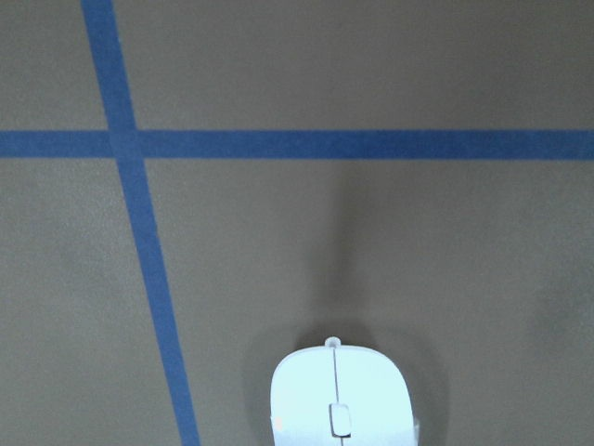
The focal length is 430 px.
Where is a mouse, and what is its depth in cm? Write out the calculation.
Pixel: (337, 394)
Opposite edges: (270, 391), (407, 391)
Size in the image = 407 - 270 = 137 px
Actual size ≈ 5.5 cm
Depth = focal length × actual size / size in the image = 430 × 5.5 / 137 = 17.3 cm
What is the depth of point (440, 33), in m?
0.13
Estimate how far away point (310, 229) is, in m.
0.16
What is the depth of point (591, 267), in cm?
15.7
